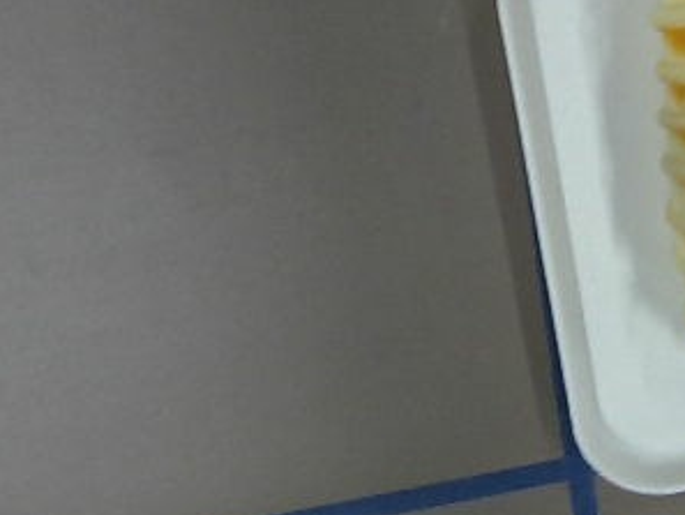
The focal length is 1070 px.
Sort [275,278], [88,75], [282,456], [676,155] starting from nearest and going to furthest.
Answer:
[676,155]
[88,75]
[275,278]
[282,456]

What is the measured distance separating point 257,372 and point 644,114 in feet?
0.535

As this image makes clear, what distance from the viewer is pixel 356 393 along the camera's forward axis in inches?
15.50

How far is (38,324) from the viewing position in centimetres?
38.7

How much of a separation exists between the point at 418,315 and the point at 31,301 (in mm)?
131

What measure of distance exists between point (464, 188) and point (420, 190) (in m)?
0.015

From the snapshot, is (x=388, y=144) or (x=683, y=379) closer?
(x=388, y=144)

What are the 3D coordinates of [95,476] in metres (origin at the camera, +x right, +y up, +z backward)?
(-0.087, -0.078, -0.409)

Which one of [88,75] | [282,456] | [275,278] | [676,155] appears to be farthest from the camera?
[282,456]

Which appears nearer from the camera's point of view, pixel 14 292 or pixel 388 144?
pixel 388 144

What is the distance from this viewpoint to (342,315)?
1.254ft

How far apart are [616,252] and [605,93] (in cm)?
5.8

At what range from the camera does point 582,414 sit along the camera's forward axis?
1.257 ft

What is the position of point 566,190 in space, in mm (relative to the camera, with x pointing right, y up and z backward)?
(76, 22, -358)

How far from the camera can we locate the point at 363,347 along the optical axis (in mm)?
387

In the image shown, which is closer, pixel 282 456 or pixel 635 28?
pixel 635 28

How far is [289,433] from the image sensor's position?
401 millimetres

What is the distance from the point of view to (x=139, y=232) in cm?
37.3

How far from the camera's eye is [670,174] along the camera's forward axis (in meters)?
0.333

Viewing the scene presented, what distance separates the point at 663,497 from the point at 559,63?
17.7 centimetres

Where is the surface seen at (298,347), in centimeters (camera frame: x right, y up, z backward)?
(-1.5, -3.1, -38.8)

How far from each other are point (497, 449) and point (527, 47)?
0.153m

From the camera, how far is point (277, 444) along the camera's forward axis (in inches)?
15.85
